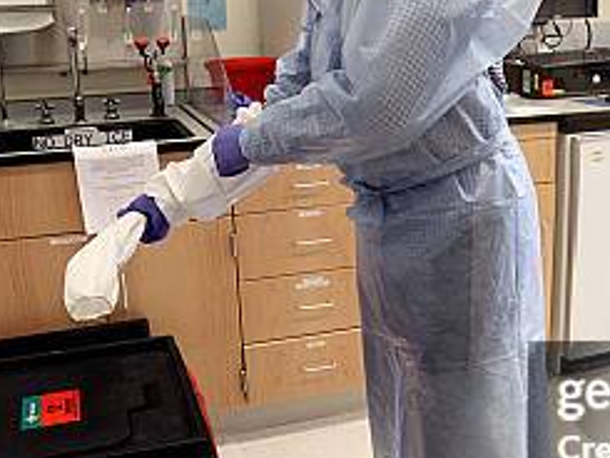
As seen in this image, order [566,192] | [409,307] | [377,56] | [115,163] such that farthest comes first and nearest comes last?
1. [566,192]
2. [115,163]
3. [409,307]
4. [377,56]

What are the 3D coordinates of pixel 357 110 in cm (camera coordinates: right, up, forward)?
(8, 17, 126)

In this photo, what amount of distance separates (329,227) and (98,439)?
1.09 m

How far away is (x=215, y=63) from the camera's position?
2900 millimetres

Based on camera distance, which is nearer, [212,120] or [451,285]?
[451,285]

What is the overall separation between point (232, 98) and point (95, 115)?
28.2 inches

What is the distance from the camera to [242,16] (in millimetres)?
3071

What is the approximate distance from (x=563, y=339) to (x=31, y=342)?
5.51ft

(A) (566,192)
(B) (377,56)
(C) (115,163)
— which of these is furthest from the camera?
(A) (566,192)

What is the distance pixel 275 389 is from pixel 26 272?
29.9 inches

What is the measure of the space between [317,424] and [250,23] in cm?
137

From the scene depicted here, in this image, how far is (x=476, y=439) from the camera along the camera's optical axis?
1.47 meters

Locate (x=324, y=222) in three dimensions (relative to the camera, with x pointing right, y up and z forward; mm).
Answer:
(60, 17, 2515)

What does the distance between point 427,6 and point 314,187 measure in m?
1.27

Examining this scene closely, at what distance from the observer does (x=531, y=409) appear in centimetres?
163

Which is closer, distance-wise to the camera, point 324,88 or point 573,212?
point 324,88

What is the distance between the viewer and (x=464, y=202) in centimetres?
142

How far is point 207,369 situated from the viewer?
252cm

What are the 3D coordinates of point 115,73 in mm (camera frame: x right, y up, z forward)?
(-608, 505, 2981)

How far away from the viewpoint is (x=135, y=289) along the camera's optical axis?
2.42 metres

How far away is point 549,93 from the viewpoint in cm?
292

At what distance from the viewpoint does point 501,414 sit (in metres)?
1.48

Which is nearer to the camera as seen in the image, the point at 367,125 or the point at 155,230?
the point at 367,125
